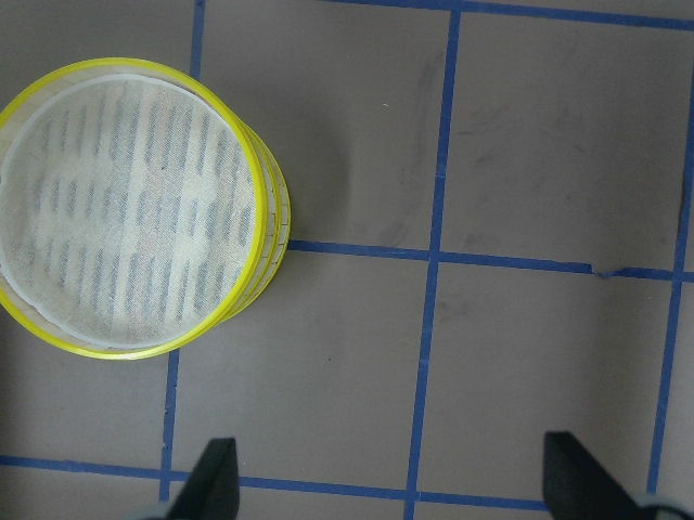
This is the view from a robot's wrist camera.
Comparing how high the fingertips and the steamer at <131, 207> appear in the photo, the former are lower.
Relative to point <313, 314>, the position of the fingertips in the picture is lower.
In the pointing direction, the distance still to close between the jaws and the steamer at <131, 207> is 9.7 inches.
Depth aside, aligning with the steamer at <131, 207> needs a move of 7.3 inches to the left and 3.1 inches up.
